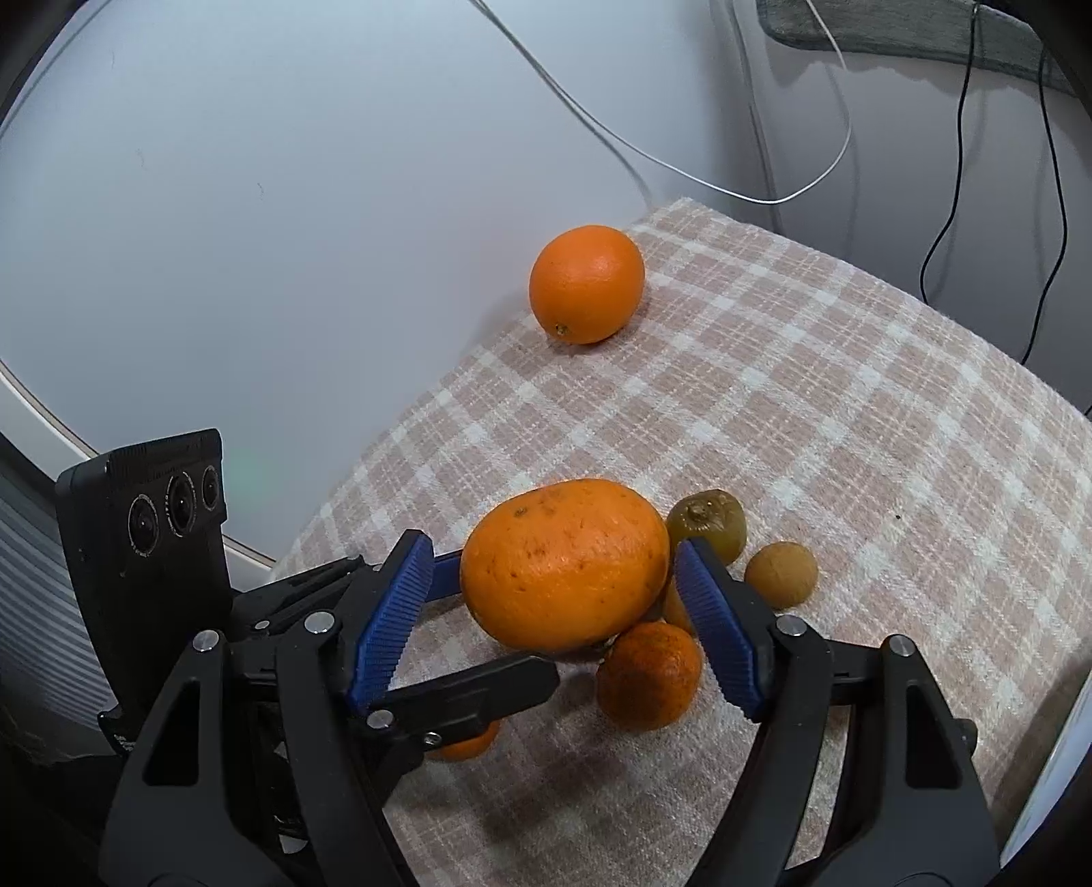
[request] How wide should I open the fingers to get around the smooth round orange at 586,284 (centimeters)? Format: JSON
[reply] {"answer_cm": 6.7}
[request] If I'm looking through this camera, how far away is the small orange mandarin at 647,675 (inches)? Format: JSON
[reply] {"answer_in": 4.4}
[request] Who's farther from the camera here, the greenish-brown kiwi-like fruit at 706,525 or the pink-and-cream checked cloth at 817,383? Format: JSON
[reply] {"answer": "pink-and-cream checked cloth"}
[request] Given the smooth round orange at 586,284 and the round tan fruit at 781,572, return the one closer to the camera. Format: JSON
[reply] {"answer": "round tan fruit"}
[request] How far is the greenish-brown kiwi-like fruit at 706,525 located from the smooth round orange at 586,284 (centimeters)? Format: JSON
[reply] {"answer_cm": 13.8}
